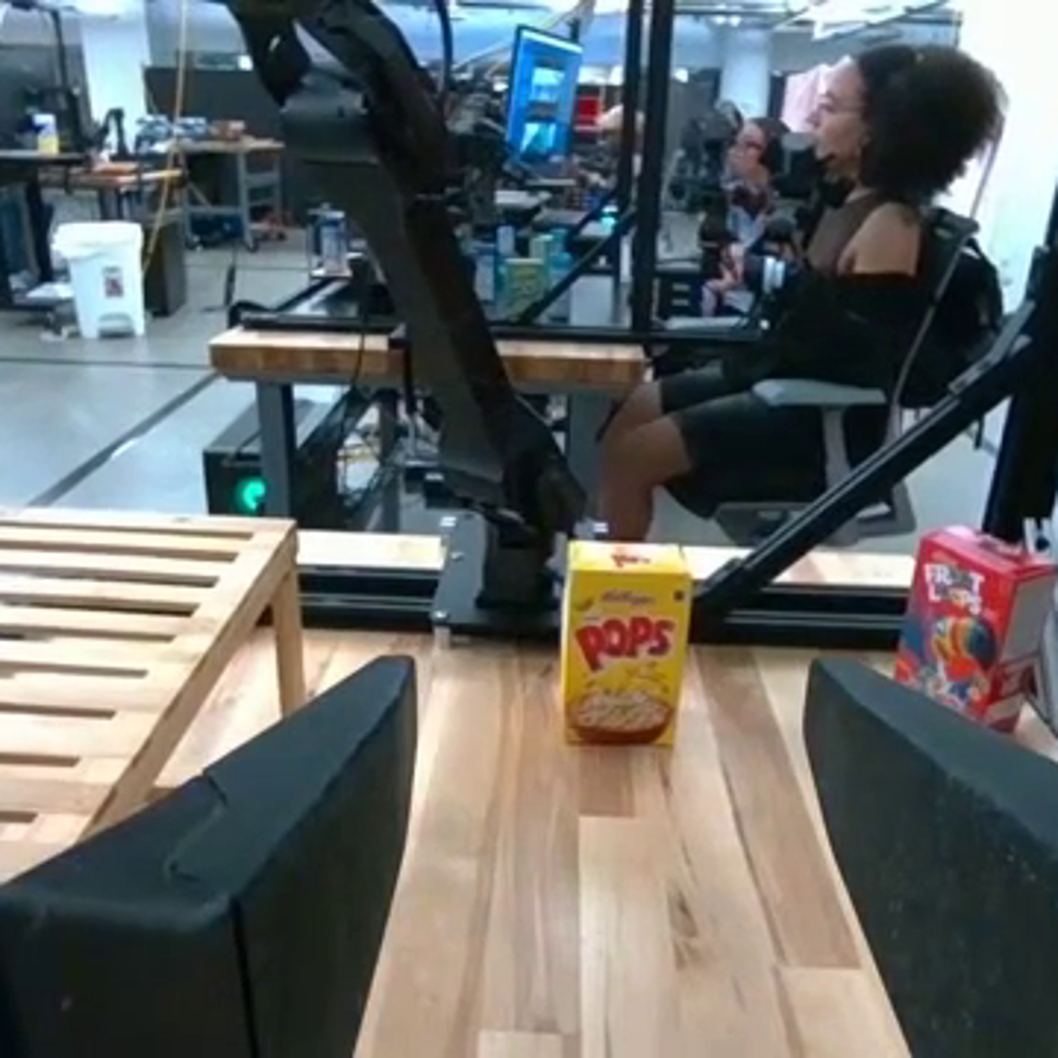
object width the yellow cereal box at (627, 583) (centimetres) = 7.3
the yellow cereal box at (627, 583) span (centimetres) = 12.5
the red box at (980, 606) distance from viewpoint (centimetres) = 60.0
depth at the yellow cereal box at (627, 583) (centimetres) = 56.2
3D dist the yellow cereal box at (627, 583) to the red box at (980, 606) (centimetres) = 23.1
